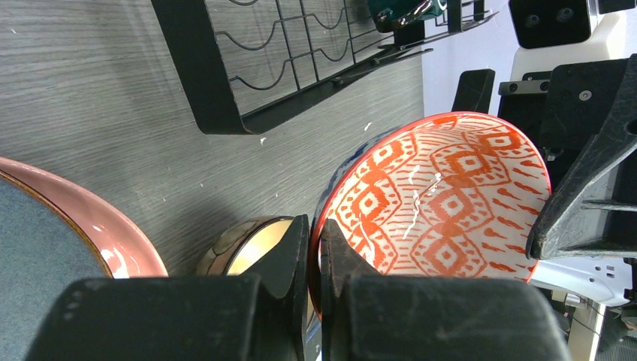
- What's the range from the camera to point column 593, row 268? (in mm)
- approx. 428mm
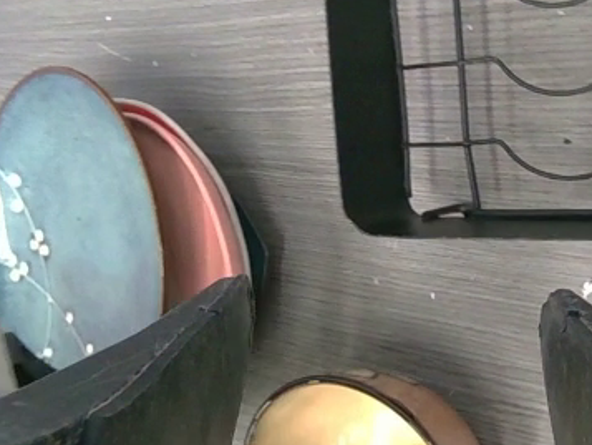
- What's the range from the camera to point column 591, row 156? (in mm)
- approx. 293mm
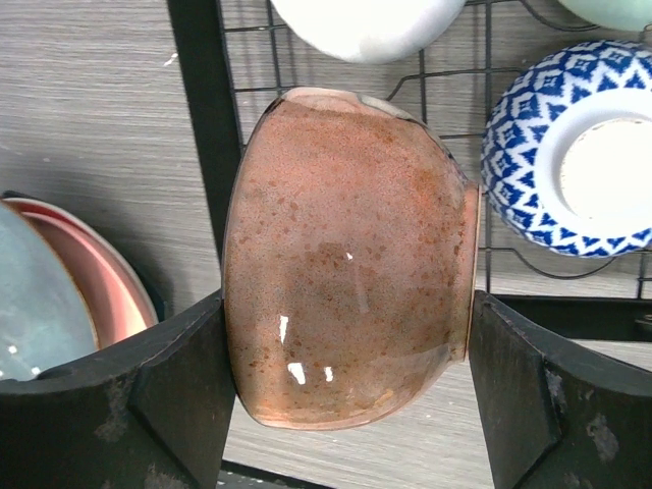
- What's the range from the camera to point column 205, row 310? (in mm)
- approx. 120mm
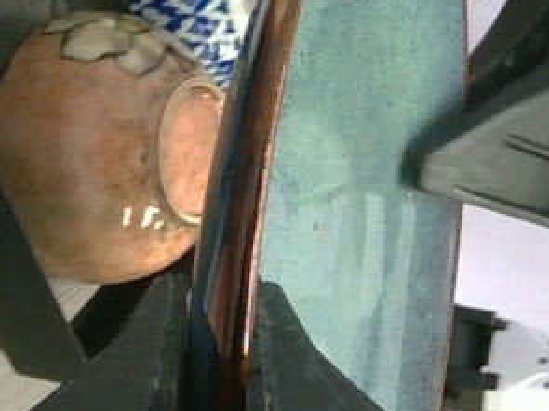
- What's the range from the camera to point column 332, row 391? (in mm)
- approx. 88mm
